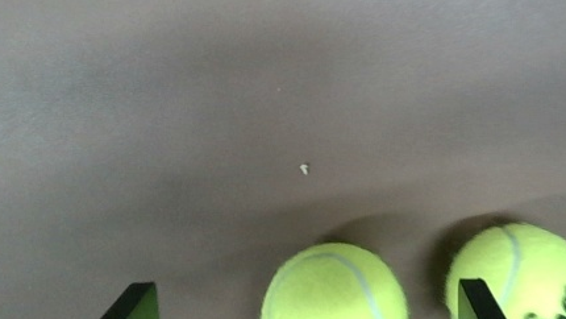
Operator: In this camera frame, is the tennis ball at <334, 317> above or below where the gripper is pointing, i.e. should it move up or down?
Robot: Camera frame says down.
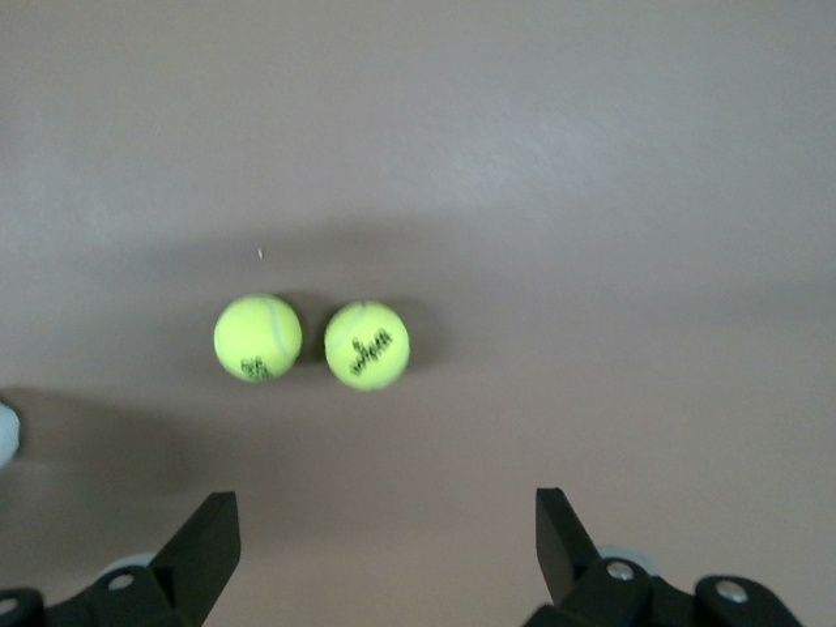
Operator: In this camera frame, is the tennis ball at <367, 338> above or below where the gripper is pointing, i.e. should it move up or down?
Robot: Camera frame says up.
